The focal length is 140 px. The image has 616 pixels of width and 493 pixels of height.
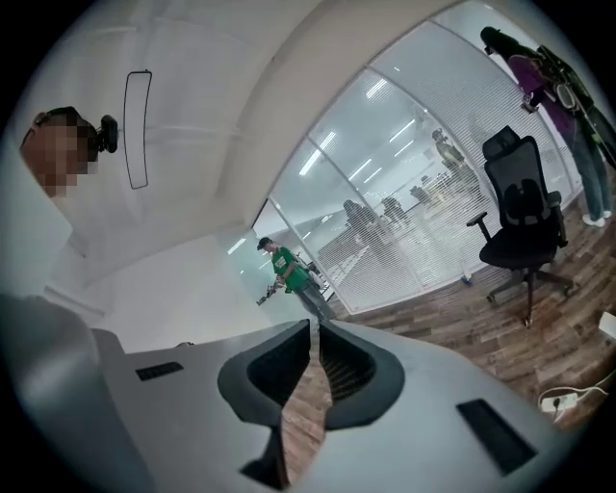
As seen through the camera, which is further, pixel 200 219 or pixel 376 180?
pixel 200 219

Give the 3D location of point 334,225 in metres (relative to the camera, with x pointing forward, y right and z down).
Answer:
(1.525, 0.261, -0.213)

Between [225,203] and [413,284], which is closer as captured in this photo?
[413,284]

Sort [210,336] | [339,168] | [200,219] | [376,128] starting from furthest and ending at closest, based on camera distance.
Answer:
[200,219]
[210,336]
[339,168]
[376,128]

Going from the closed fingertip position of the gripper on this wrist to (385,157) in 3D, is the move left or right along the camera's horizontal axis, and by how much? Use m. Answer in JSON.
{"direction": "right", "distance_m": 0.643}

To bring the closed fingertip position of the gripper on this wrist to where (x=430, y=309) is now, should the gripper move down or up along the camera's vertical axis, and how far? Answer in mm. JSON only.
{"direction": "down", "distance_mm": 528}

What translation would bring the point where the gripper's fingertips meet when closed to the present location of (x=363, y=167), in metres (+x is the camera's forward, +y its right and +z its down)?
(1.058, 0.484, -0.758)

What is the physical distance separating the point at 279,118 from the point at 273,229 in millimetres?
1456

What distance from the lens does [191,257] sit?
6.338 feet

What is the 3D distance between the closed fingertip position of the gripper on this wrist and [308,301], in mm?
2056

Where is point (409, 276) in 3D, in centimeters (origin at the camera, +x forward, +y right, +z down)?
(122.6, 95.9, 29.9)

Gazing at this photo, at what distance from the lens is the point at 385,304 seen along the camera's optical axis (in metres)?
1.44

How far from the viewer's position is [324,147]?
1281mm

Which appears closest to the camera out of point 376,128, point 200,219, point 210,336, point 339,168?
point 376,128

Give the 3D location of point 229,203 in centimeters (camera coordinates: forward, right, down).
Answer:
(230.3, -140.7, -73.8)

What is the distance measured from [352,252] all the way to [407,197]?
0.75 meters

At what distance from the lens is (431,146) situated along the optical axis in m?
0.79

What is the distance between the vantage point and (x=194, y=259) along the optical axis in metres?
1.95

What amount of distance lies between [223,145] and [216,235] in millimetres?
1407

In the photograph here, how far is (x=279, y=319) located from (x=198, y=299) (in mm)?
1290

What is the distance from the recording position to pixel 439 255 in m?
1.02

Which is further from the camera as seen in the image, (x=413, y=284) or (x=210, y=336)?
(x=210, y=336)

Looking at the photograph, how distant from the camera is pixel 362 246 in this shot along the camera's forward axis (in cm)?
142.0

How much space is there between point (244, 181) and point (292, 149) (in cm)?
100.2

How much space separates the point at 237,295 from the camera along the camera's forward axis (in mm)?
2050

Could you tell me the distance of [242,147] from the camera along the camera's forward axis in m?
1.73

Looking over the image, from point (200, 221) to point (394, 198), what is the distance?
9.373 ft
